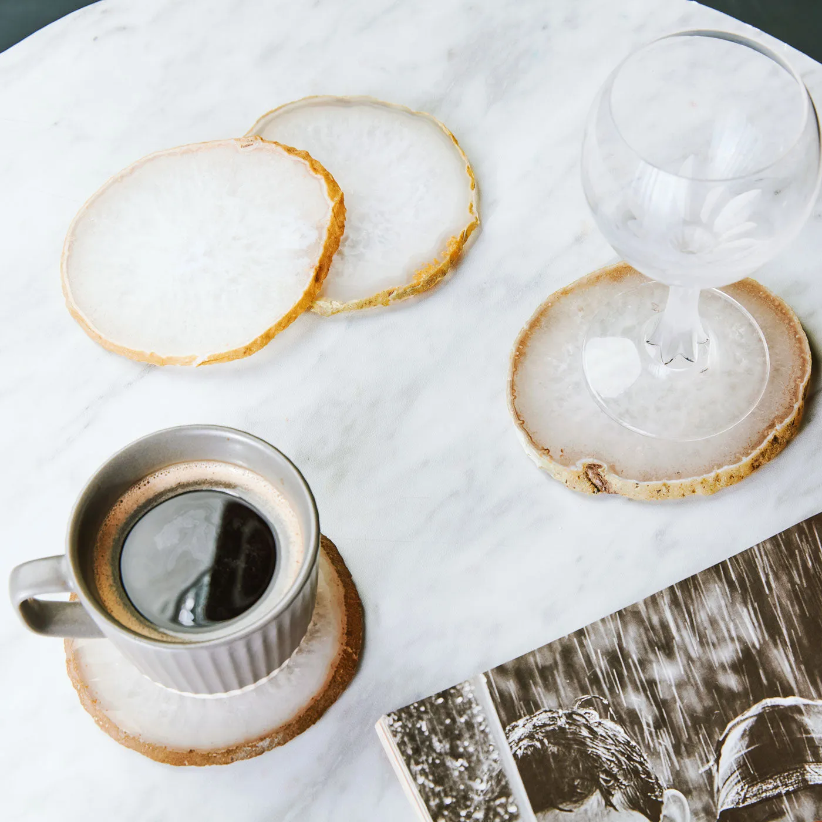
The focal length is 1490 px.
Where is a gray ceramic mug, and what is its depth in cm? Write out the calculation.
Pixel: (177, 657)
Edges: (9, 580), (317, 563)
Size in the image = sqrt((317 - 9)**2 + (580 - 563)**2) = 308 px
True size ~ 9.8 cm
Distance = focal length * true size / size in the image = 1490 * 9.8 / 308 = 47.4 cm
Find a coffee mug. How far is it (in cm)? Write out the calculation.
Pixel: (159, 526)
Edges: (14, 602), (317, 526)
Size in the image = sqrt((317 - 14)**2 + (602 - 526)**2) = 312 px
True size ~ 10.0 cm
Distance = focal length * true size / size in the image = 1490 * 10.0 / 312 = 47.8 cm
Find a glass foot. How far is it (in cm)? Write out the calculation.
Pixel: (680, 379)
Edges: (583, 354), (767, 377)
Size in the image = sqrt((767 - 583)**2 + (377 - 354)**2) = 185 px
True size ~ 7.0 cm
Distance = focal length * true size / size in the image = 1490 * 7.0 / 185 = 56.4 cm
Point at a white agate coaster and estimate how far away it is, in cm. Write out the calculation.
Pixel: (626, 450)
Edges: (508, 394), (801, 406)
Size in the image = sqrt((801 - 508)**2 + (406 - 394)**2) = 293 px
True size ~ 10.8 cm
Distance = focal length * true size / size in the image = 1490 * 10.8 / 293 = 54.9 cm
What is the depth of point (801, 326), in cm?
56.3
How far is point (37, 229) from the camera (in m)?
0.603
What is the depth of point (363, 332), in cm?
58.3
